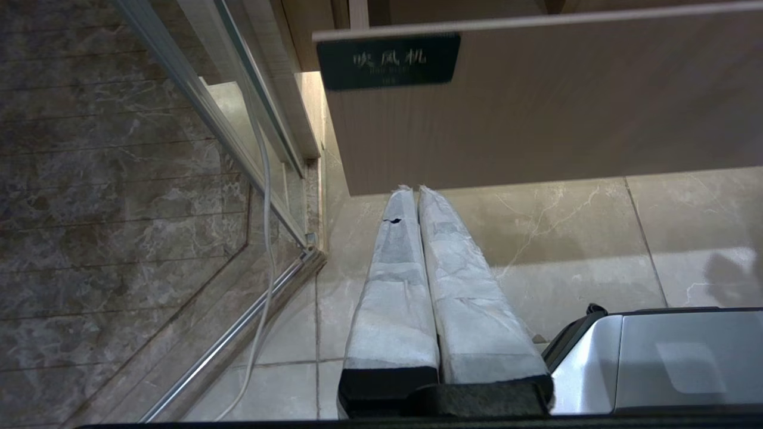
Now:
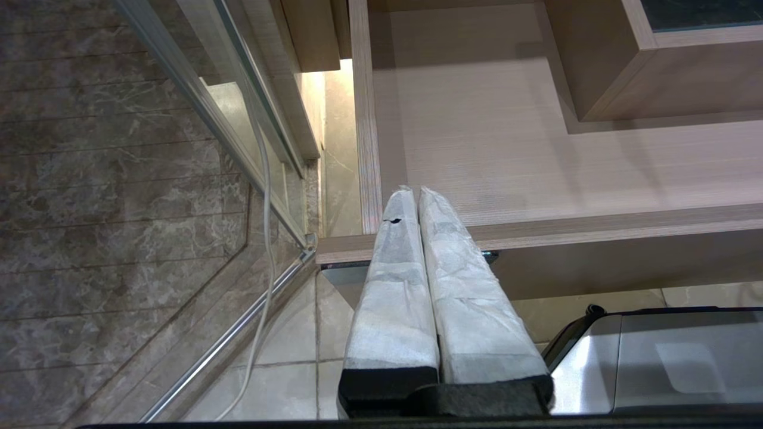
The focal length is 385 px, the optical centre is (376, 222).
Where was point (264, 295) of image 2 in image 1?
[264, 294]
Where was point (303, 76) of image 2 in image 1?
[303, 76]
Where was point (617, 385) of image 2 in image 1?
[618, 385]
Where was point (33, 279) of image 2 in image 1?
[33, 278]
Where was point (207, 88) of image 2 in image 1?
[207, 88]
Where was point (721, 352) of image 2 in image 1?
[722, 353]
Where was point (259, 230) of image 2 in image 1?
[259, 230]
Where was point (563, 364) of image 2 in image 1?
[564, 364]
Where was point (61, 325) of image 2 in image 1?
[62, 324]
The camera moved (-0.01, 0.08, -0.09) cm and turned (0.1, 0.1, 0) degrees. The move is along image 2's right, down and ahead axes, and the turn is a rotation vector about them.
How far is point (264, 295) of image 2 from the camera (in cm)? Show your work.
In image 1: (264, 294)
Lens distortion: small
With the camera's turn undone = (264, 294) rotated by (-0.1, -0.1, 0) degrees = (263, 295)
Parallax in x = 263 - 264 = -1 px, too small to triangulate
Depth by eye ~ 61.4 cm
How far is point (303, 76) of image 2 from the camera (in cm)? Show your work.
In image 1: (303, 76)
Lens distortion: small
With the camera's turn undone = (303, 76) rotated by (-0.1, -0.1, 0) degrees = (302, 77)
Parallax in x = 302 - 303 = -1 px, too small to triangulate
Depth by eye ~ 58.1 cm
